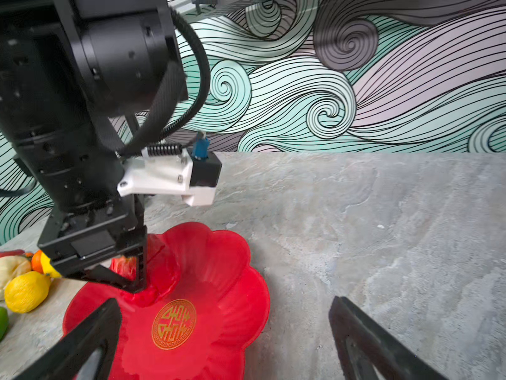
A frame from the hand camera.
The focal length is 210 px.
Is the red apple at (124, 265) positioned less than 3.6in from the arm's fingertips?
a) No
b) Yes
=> a
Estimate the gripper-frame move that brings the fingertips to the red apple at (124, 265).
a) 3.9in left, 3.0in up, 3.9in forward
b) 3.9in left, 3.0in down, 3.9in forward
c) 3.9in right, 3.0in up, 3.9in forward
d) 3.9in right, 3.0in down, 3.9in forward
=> b
